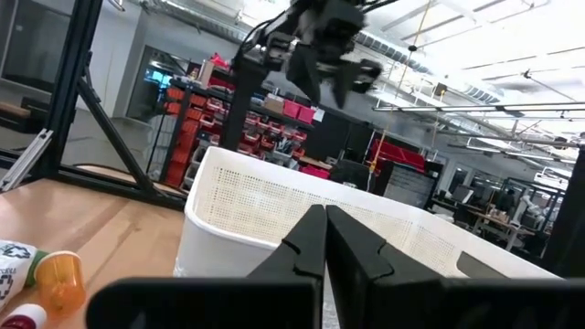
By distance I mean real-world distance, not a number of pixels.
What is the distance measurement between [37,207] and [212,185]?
366mm

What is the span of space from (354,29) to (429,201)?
8.311 ft

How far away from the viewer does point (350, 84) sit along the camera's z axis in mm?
438

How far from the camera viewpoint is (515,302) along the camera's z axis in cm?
3.4

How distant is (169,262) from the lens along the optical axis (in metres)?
0.49

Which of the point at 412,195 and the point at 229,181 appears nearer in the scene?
the point at 229,181

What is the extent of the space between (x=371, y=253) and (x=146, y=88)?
17.192ft

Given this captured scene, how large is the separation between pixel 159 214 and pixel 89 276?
27.7cm

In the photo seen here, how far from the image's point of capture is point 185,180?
2.38 m

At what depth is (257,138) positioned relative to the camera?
7.628 feet

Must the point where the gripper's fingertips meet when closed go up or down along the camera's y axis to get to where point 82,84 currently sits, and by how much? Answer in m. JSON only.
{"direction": "up", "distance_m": 0.194}

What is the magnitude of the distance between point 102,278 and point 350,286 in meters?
0.45

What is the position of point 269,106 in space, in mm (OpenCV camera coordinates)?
(-187, -458, 2279)

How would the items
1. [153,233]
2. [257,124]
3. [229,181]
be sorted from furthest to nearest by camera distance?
[257,124]
[153,233]
[229,181]

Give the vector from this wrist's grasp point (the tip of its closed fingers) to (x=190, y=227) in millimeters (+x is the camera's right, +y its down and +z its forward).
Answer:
(-59, 10, 31)

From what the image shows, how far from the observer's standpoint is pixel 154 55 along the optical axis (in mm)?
4612

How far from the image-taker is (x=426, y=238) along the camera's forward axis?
0.47 meters

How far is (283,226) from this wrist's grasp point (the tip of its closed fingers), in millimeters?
340

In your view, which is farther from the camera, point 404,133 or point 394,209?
point 404,133

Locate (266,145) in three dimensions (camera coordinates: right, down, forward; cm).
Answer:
(-21.2, -15.9, 231.9)

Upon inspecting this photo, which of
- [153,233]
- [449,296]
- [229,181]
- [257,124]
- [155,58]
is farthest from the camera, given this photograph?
[155,58]

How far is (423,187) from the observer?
2.56 metres

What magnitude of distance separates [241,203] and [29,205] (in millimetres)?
406

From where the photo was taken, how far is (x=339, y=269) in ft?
0.26

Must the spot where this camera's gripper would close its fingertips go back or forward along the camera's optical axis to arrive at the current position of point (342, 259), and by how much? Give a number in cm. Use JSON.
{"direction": "back", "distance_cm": 3.3}

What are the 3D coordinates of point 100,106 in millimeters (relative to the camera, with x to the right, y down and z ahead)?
(-431, -133, 655)

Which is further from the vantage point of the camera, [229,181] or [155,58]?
[155,58]
